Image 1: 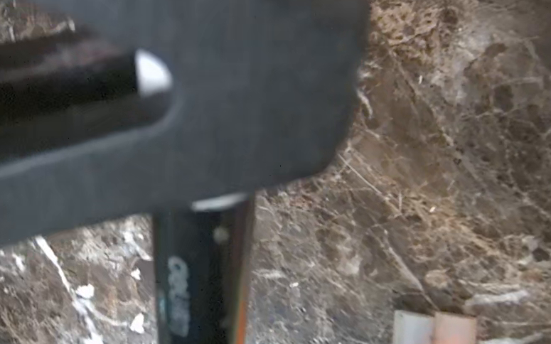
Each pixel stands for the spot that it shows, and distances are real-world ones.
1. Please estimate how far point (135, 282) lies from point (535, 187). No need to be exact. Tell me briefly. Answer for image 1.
About 195 millimeters apart.
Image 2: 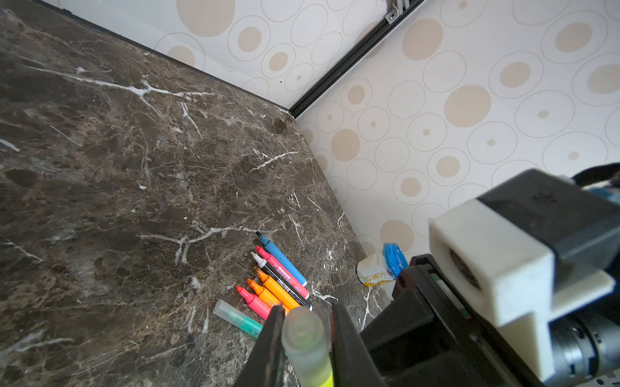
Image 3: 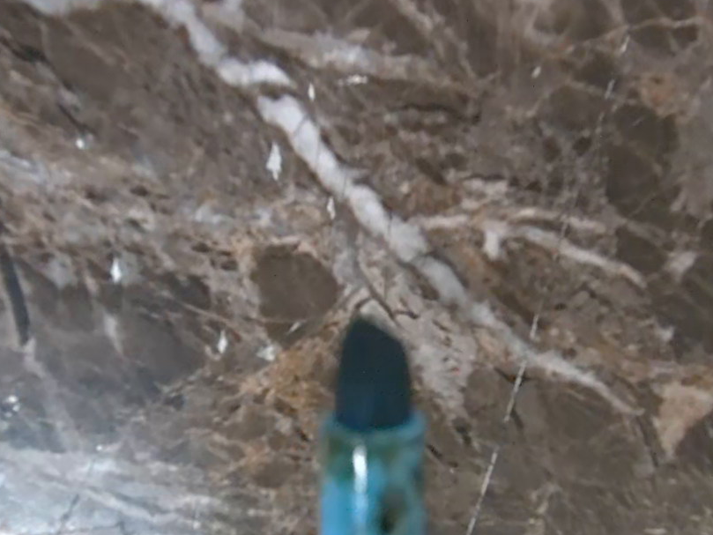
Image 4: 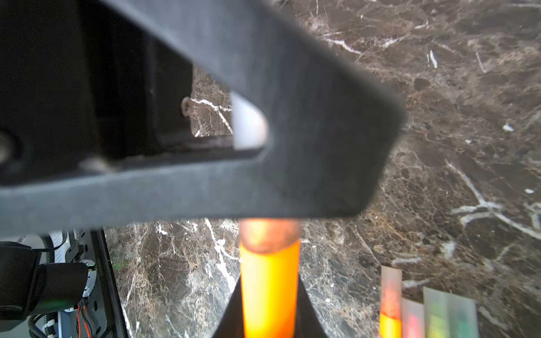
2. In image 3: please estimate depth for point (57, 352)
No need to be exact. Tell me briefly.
Around 108 millimeters.
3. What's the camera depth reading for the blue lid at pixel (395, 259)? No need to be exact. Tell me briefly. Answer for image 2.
I'd estimate 532 millimeters.
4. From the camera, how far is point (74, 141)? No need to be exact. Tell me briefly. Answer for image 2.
It's 222 millimeters away.
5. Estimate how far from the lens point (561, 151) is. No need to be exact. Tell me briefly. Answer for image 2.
The depth is 520 millimeters.
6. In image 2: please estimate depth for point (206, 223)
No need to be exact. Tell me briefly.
I'd say 297 millimeters.
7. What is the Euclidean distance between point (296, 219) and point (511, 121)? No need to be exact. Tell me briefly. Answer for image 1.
100 millimeters
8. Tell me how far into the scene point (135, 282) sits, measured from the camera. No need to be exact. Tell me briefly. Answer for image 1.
257 millimeters from the camera.
